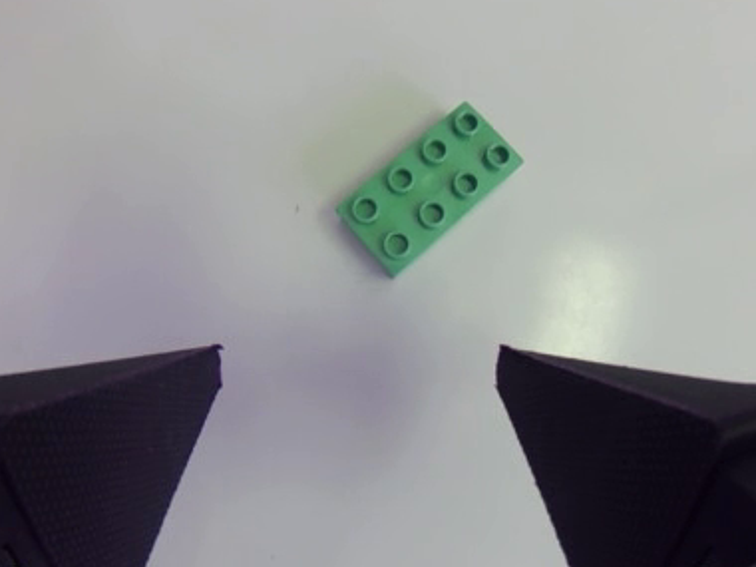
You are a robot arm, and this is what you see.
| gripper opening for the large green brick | 3.1 cm |
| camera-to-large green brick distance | 15.4 cm |
